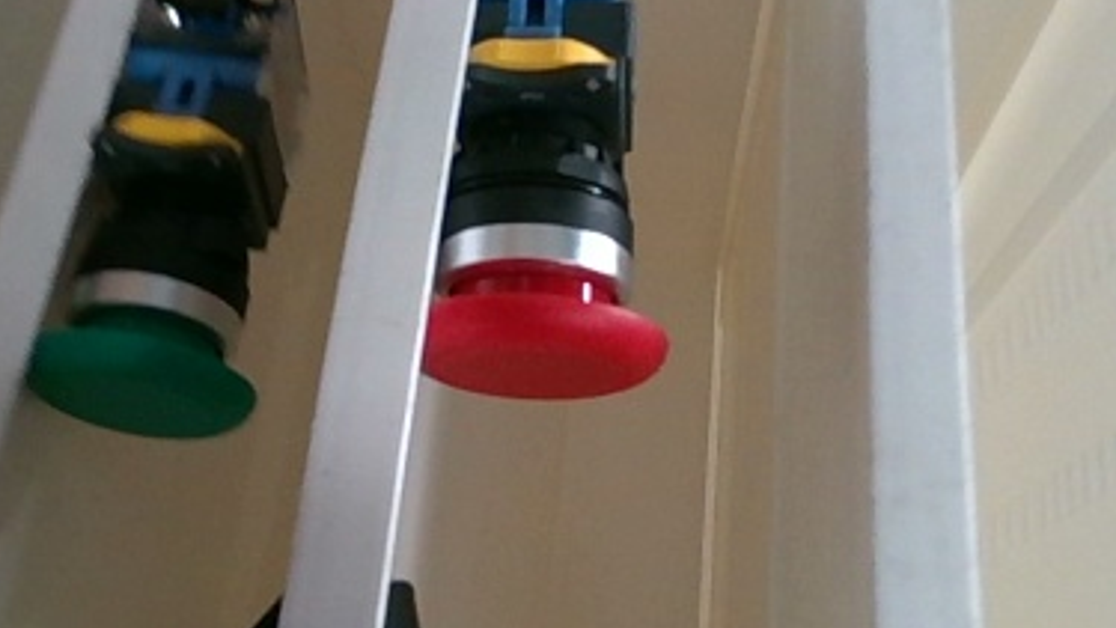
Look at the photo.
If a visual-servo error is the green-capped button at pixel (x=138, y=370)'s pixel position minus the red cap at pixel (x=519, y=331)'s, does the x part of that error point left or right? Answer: Left.
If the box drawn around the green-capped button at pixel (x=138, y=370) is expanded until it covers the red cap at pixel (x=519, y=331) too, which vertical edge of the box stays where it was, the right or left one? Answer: Left.
